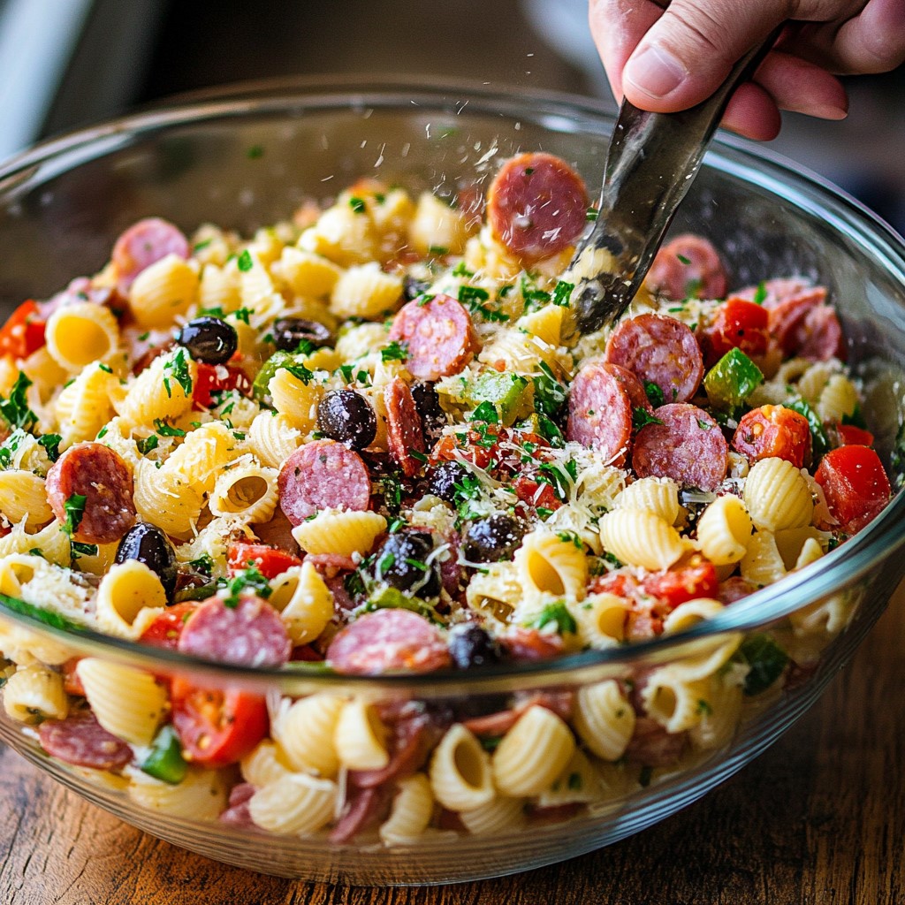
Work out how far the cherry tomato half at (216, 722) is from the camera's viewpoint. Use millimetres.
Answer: 380 mm
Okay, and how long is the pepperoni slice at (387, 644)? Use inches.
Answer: 1.1 in
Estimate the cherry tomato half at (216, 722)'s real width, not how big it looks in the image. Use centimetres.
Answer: 2.3 cm
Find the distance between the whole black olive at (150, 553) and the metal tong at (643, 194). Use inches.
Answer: 7.3 in
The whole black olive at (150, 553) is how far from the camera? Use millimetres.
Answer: 441 mm
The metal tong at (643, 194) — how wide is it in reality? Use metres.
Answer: 0.024 m
